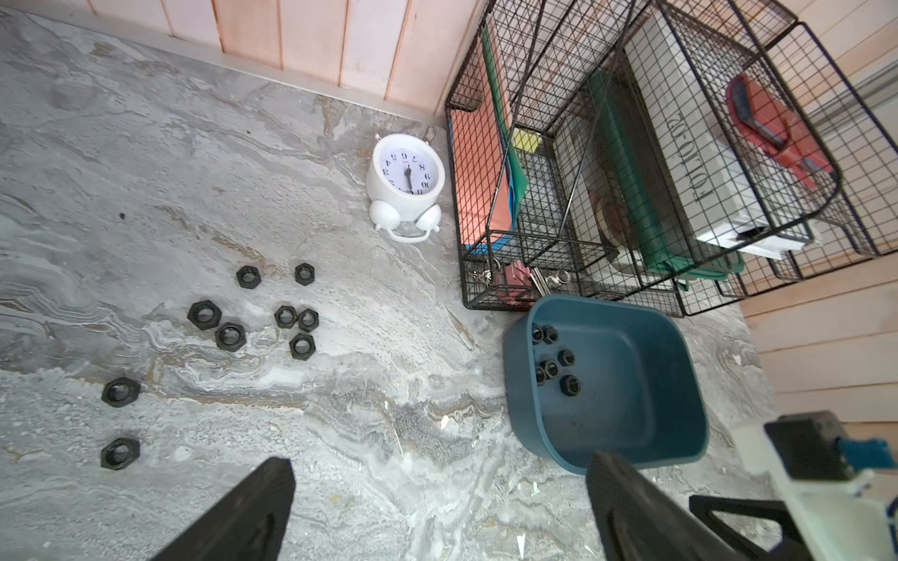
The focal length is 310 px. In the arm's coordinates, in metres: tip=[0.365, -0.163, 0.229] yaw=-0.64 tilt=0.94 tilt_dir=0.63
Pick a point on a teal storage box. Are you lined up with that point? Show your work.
Teal storage box: pixel (632, 388)
Going straight down, the gripper lands at: (351, 444)
Gap right in the picture ≈ 0.353 m
Gap up in the picture ≈ 0.057 m
Picture right, in the arm's axes = (cos(yaw), sin(yaw)) = (cos(-0.64), sin(-0.64)) = (0.802, -0.597)
Picture up, in the arm's axes = (-sin(yaw), cos(yaw)) = (0.597, 0.802)
Move = gap right * picture right + gap up * picture up = 0.353 * (0.802, -0.597) + 0.057 * (0.597, 0.802) = (0.317, -0.165) m
New position = tip + move = (0.365, -0.163) + (0.317, -0.165) = (0.682, -0.328) m
Length of the move = sqrt(0.317^2 + (-0.165)^2) = 0.357 m
Lined up (within 0.02 m)? 0.357 >= 0.02, so no
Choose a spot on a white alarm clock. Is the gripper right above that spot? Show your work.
White alarm clock: pixel (406, 176)
Going straight down, the gripper lands at: (351, 444)
Gap right in the picture ≈ 0.029 m
Gap up in the picture ≈ 0.261 m
Picture right, in the arm's axes = (cos(yaw), sin(yaw)) = (cos(-0.64), sin(-0.64)) = (0.802, -0.597)
Picture up, in the arm's axes = (-sin(yaw), cos(yaw)) = (0.597, 0.802)
Move = gap right * picture right + gap up * picture up = 0.029 * (0.802, -0.597) + 0.261 * (0.597, 0.802) = (0.179, 0.192) m
New position = tip + move = (0.365, -0.163) + (0.179, 0.192) = (0.544, 0.029) m
Length of the move = sqrt(0.179^2 + 0.192^2) = 0.262 m
Lined up (within 0.02 m)? 0.262 >= 0.02, so no
